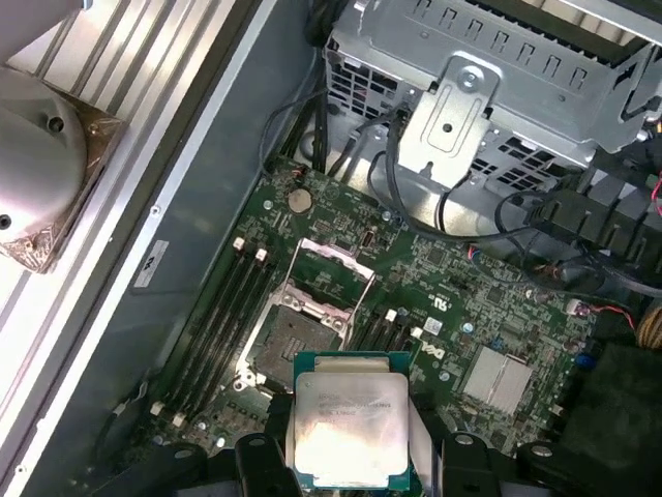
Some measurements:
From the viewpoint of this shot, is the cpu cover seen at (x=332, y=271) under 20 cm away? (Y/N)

N.

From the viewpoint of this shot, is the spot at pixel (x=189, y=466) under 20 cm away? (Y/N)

Y.

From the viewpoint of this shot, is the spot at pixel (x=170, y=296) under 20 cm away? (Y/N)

N.

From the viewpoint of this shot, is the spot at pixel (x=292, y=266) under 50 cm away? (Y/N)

Y.

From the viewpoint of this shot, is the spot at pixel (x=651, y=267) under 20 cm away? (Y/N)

N.

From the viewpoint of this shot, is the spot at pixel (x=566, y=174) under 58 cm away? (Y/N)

Y.

